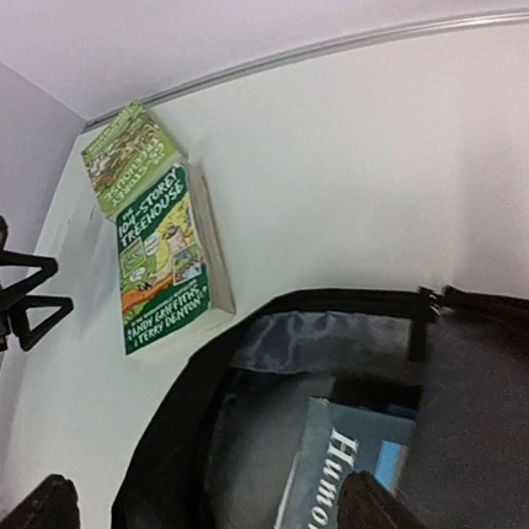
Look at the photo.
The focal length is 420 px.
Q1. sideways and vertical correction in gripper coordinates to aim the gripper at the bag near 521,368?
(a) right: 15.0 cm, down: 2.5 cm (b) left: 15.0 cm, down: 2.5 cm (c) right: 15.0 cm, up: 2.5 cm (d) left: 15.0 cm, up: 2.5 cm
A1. a

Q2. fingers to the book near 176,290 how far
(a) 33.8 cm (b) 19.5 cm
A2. a

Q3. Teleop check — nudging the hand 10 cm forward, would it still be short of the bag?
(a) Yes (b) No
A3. b

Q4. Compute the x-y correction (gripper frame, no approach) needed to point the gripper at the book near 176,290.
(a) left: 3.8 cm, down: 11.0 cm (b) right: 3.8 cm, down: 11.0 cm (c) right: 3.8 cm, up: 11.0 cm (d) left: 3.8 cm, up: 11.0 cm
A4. a

